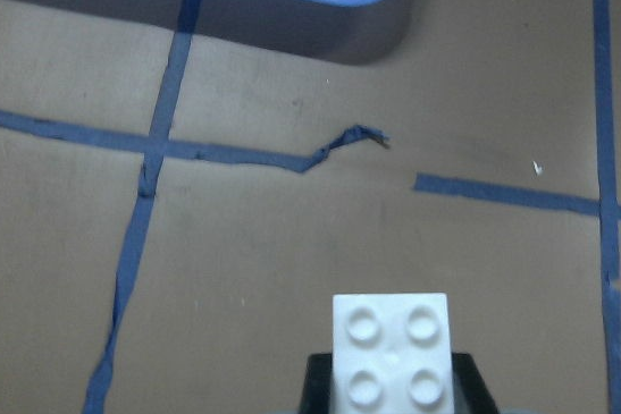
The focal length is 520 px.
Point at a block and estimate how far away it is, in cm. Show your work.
Location: (392, 347)
Edge pixels: (333, 355), (450, 355)
Size in pixels = 450 - 333 = 117 px
Physical size ≈ 3.1 cm
Depth = focal length * physical size / size in pixels = 520 * 3.1 / 117 = 13.8 cm
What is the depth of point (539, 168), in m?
0.284
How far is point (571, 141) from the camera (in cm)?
29.0
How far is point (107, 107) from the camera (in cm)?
27.6
